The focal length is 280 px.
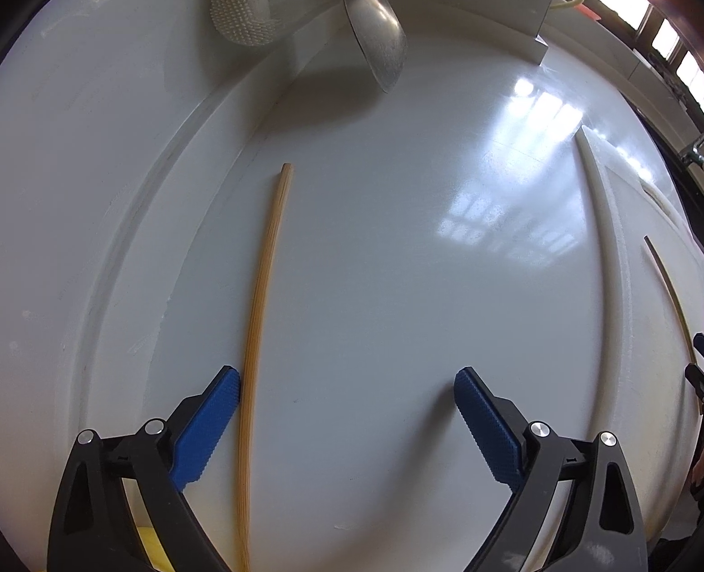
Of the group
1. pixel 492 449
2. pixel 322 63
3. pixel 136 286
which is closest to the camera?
pixel 492 449

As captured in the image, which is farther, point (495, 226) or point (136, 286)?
point (495, 226)

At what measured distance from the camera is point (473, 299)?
0.113 meters

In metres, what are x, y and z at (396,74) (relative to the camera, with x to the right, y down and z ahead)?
(0.030, -0.145, 0.148)

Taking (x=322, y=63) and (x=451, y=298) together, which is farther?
(x=322, y=63)

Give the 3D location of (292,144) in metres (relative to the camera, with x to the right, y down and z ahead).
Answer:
(-0.033, -0.080, 0.140)

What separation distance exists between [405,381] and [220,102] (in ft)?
0.522

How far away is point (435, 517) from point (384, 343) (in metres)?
0.081

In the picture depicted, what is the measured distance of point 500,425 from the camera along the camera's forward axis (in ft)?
0.207

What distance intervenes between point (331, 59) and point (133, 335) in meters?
0.240

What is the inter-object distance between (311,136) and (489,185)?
104mm

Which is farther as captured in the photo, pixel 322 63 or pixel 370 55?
pixel 322 63

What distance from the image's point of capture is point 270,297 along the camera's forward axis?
11.2 cm

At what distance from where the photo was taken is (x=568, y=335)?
10.8 cm

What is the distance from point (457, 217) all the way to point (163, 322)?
149mm

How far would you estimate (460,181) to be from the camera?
134 mm

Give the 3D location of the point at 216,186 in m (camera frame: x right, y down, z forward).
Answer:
(-0.071, -0.053, 0.128)

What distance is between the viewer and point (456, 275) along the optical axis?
0.383 feet

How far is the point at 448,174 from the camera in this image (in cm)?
13.5

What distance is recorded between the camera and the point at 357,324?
109mm

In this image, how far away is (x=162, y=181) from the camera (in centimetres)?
9.4

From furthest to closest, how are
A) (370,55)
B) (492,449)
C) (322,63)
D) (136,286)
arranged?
1. (322,63)
2. (370,55)
3. (136,286)
4. (492,449)
